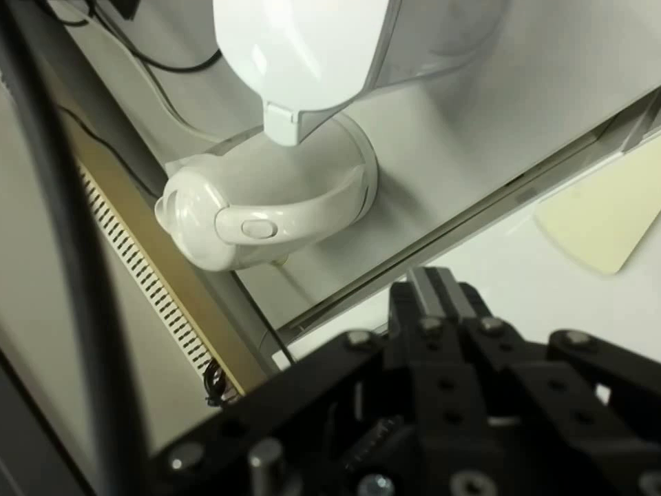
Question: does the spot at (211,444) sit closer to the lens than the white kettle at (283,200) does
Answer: yes

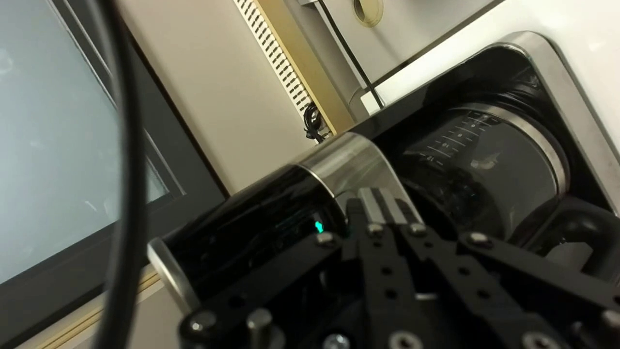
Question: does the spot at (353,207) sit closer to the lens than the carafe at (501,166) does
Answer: yes

